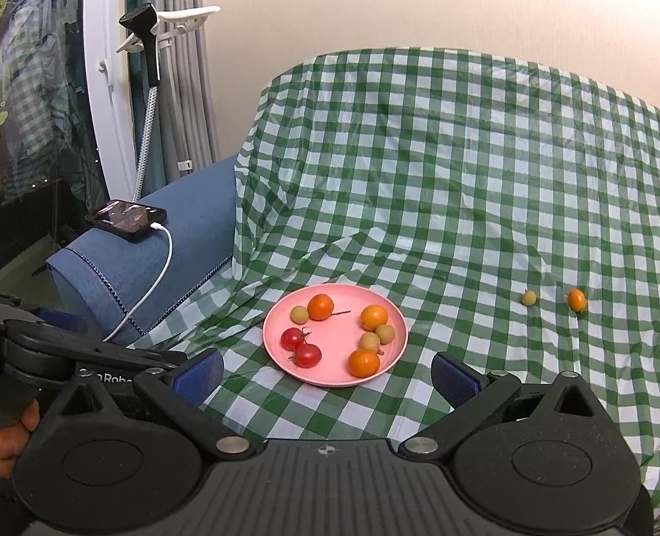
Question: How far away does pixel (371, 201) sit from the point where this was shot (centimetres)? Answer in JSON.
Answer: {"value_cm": 71.0}

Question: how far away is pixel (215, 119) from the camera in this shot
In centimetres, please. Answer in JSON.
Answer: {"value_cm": 110.0}

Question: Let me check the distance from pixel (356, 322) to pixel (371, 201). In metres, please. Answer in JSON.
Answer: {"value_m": 0.334}

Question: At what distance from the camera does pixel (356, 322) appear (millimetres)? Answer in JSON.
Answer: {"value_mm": 477}

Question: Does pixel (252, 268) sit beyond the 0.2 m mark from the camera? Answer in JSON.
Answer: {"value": true}

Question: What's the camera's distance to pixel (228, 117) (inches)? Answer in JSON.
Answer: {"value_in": 42.5}

